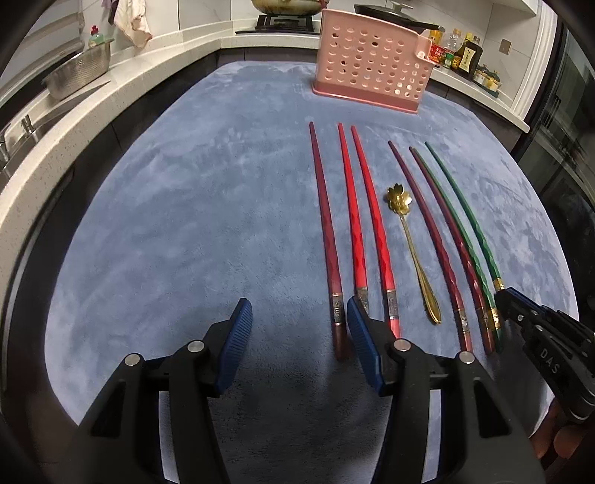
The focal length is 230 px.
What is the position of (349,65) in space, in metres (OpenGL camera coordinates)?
(0.075, 0.256, -0.254)

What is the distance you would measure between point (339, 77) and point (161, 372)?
38.1 centimetres

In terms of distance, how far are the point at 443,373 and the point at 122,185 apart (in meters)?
0.28

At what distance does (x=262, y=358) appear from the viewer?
0.382ft

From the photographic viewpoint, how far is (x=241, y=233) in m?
0.16

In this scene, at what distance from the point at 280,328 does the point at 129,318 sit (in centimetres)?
10.3

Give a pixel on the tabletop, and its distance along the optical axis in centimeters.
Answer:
(186, 223), 15.9 centimeters

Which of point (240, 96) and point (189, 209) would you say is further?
point (240, 96)

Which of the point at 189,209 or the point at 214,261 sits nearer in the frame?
the point at 214,261

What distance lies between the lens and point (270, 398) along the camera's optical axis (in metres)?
0.10

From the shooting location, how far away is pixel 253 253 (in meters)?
0.15

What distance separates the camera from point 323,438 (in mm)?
92

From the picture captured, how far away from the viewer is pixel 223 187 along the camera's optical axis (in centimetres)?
18.0

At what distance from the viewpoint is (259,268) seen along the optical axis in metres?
0.14

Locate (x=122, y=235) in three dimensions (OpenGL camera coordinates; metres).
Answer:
(-0.145, 0.006, -0.149)

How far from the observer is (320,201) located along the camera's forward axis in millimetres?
178

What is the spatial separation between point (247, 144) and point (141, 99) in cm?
27.5

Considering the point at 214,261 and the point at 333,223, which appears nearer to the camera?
the point at 214,261
